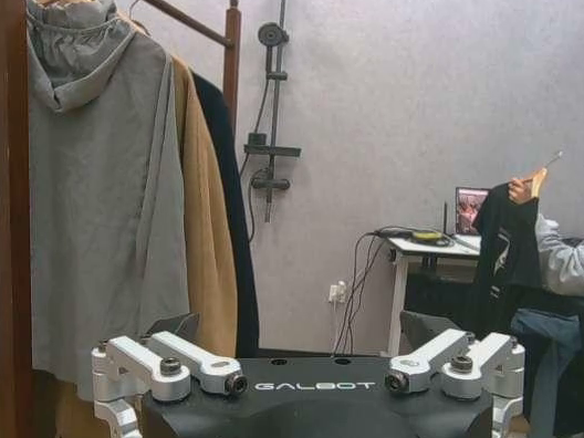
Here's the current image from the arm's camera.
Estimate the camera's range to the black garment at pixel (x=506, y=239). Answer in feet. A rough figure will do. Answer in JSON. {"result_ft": 5}
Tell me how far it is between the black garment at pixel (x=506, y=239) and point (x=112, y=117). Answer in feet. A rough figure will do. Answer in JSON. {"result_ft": 4}
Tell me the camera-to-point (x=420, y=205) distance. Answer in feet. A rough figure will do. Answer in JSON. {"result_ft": 7}
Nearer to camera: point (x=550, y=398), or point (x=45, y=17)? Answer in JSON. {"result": "point (x=45, y=17)"}
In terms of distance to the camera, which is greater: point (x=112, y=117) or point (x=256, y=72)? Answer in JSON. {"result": "point (x=256, y=72)"}
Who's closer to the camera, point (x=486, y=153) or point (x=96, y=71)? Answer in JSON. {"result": "point (x=96, y=71)"}
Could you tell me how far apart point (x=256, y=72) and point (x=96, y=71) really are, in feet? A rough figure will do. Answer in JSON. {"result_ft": 5}
